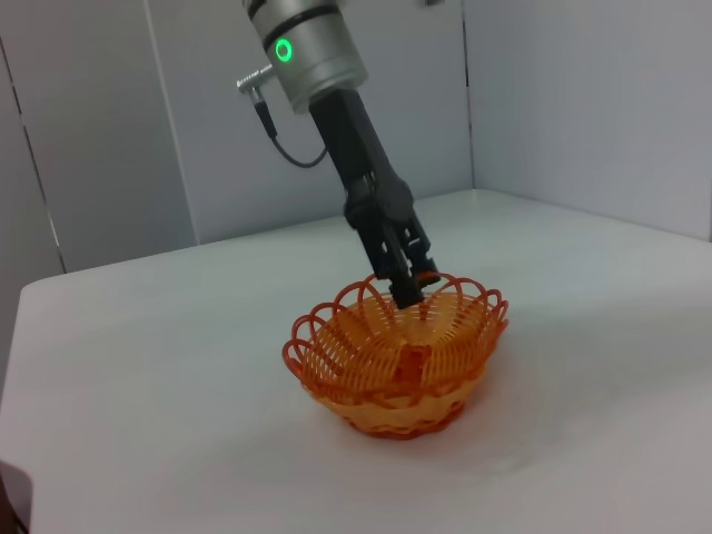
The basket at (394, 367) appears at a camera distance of 15.7 inches.
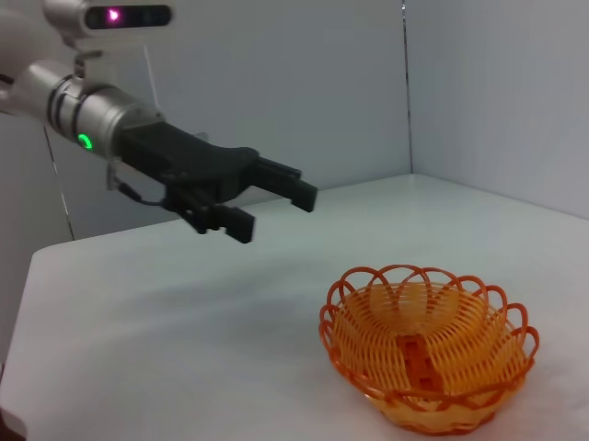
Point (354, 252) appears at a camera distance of 24.1 inches.
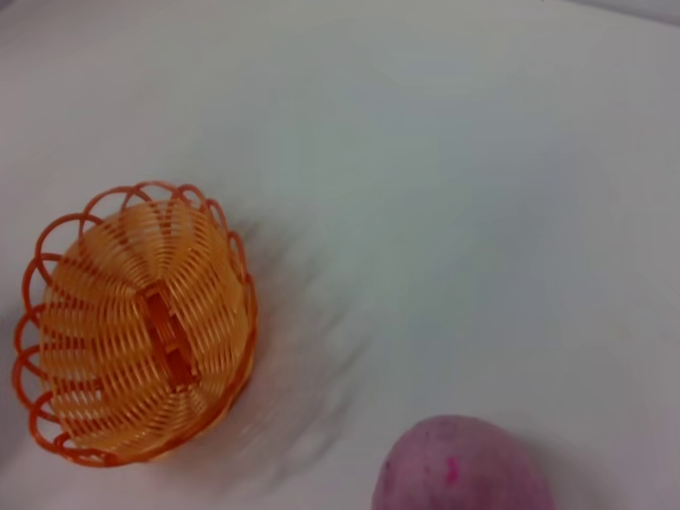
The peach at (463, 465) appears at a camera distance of 8.7 inches.
